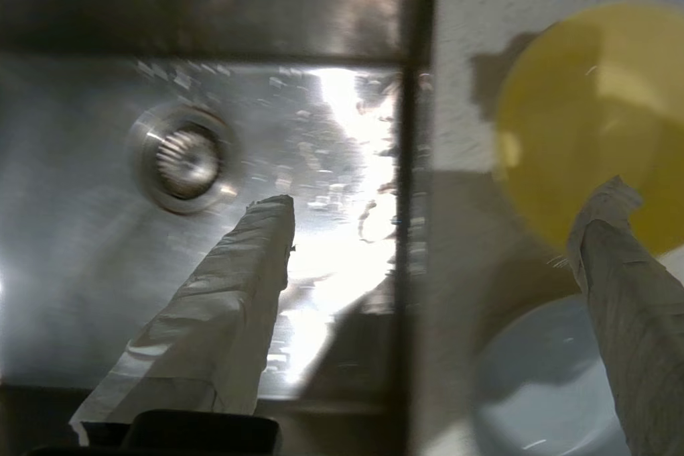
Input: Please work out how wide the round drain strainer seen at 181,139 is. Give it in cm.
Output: 11.7 cm.
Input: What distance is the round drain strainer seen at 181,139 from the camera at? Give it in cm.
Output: 48.7 cm.
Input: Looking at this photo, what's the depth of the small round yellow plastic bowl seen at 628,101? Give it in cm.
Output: 24.8 cm.
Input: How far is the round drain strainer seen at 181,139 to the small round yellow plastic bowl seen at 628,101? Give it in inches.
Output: 17.6 in.
